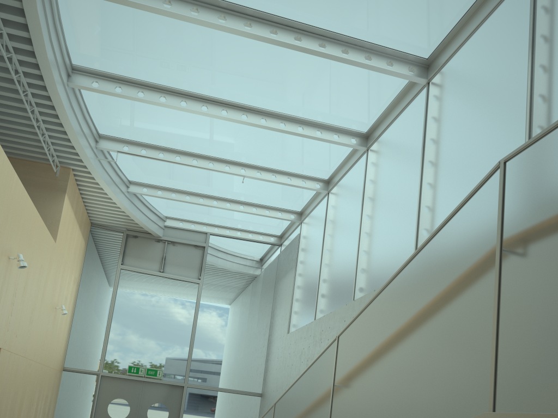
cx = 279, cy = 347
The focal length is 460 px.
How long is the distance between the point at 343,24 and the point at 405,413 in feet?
16.7

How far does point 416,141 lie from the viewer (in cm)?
596

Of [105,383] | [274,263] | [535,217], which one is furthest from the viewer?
[274,263]

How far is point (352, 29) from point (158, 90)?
2.87 m

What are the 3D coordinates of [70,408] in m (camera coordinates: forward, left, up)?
(10.53, 4.74, -1.39)

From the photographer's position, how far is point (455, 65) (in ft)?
17.5

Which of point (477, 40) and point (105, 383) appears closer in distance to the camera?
point (477, 40)

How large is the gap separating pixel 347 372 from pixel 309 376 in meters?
0.74

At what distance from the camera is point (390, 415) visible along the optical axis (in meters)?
2.39

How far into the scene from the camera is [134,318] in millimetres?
11161

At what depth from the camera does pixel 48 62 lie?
549 centimetres

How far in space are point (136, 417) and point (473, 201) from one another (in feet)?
33.3

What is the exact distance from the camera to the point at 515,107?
4.21 meters

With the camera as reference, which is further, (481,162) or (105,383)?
(105,383)

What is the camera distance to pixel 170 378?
36.8 feet

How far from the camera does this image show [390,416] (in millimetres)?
2379

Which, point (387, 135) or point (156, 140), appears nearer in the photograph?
point (387, 135)

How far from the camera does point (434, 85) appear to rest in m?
5.73

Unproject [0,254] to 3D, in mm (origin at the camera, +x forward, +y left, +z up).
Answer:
(5525, 3326, 1104)

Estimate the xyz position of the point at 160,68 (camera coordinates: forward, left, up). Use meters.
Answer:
(6.26, 1.60, 3.77)

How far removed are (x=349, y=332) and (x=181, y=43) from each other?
4885mm

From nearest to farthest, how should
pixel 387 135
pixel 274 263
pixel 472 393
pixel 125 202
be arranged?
pixel 472 393 < pixel 387 135 < pixel 125 202 < pixel 274 263

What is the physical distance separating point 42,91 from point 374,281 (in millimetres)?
5117
